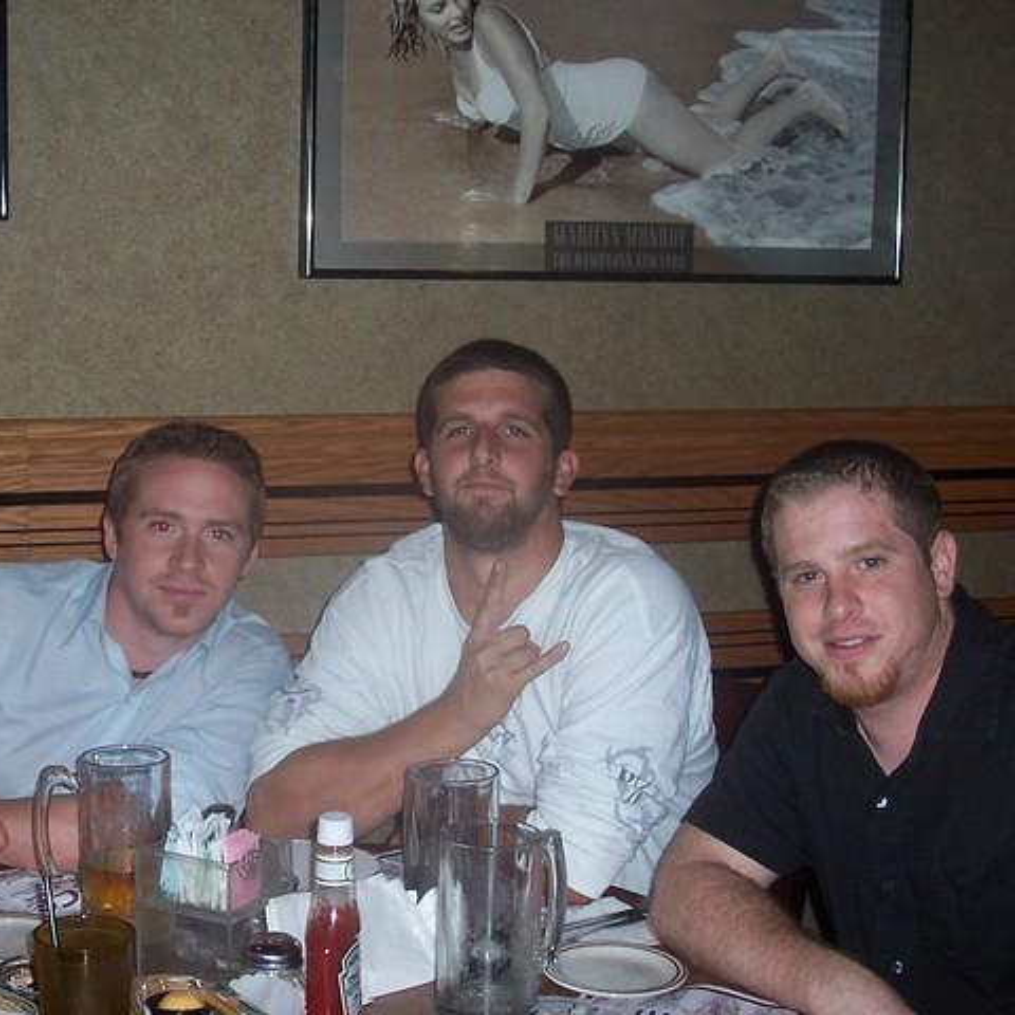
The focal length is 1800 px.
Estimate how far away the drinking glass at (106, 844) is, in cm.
183.2
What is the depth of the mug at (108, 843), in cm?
183.2
